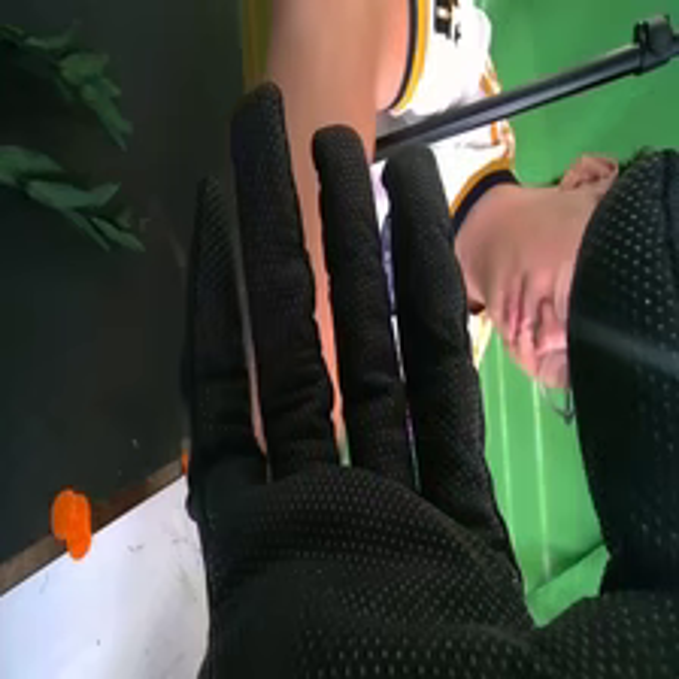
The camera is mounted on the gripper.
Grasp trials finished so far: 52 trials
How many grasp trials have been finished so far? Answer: 52 trials
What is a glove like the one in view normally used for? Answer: Covering and protecting a hand
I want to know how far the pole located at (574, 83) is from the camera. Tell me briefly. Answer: 16.6 in.
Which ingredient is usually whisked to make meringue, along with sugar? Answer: Egg whites
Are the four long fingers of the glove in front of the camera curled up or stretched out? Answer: The glove's four long fingers are stretched out.
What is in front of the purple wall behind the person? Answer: The wall isn't purple, it's green; the person is in front of it.
